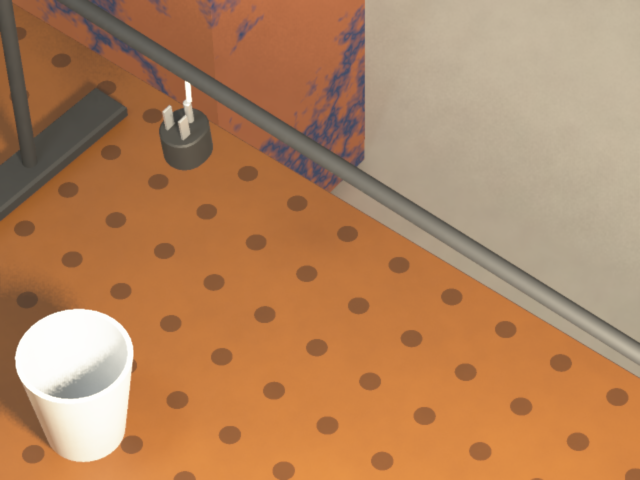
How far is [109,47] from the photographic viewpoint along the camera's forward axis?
2.555 metres

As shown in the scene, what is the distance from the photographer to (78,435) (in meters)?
1.426

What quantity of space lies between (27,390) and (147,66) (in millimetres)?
1155

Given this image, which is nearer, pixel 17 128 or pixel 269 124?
pixel 269 124

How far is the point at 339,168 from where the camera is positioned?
1328 millimetres

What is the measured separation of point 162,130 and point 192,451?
203 mm

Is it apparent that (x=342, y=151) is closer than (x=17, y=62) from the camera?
No

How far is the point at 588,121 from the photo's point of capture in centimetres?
288.8

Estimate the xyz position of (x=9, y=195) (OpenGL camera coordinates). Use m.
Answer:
(-0.208, 0.030, -1.580)

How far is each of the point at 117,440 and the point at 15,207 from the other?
0.210 meters

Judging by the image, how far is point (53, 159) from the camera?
1.600 metres

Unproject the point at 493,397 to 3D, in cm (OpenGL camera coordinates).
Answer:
(10.9, -9.9, -148.4)

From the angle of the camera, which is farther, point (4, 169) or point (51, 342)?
point (4, 169)

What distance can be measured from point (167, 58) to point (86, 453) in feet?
0.827

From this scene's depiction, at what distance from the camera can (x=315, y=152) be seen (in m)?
1.335

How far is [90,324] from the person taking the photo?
1.439 meters

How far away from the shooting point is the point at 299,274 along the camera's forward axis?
1.549 meters
